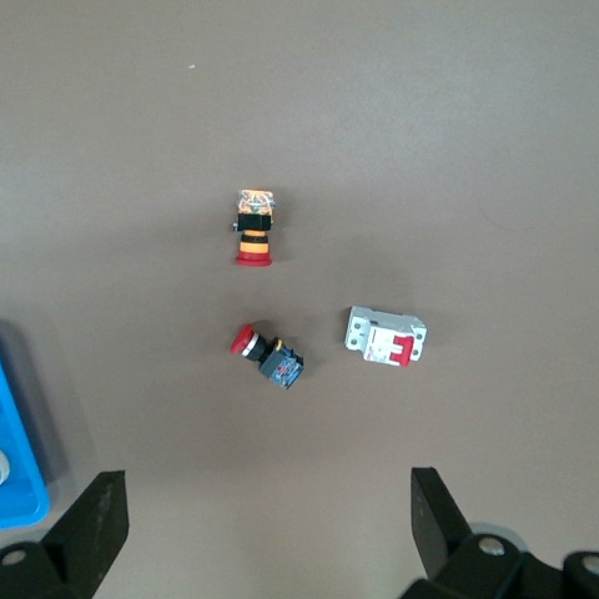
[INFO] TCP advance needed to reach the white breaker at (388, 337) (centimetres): 30.7
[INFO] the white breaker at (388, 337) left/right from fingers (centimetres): right: 9.9
